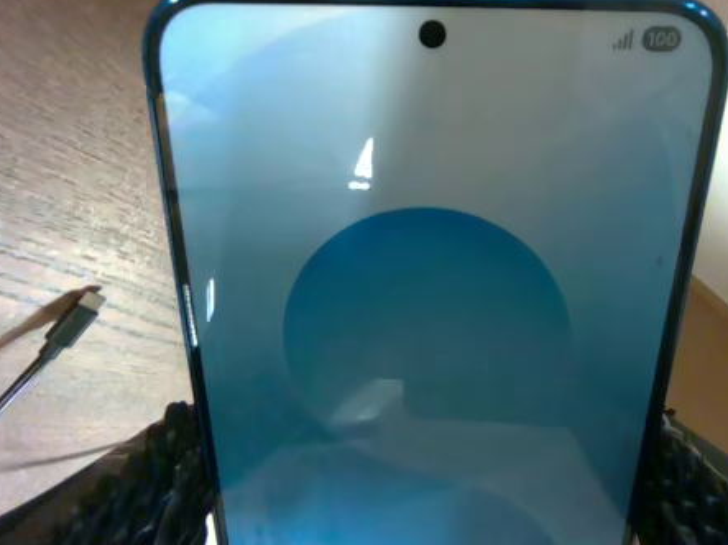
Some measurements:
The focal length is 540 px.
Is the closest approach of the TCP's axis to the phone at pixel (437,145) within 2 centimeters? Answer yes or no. No
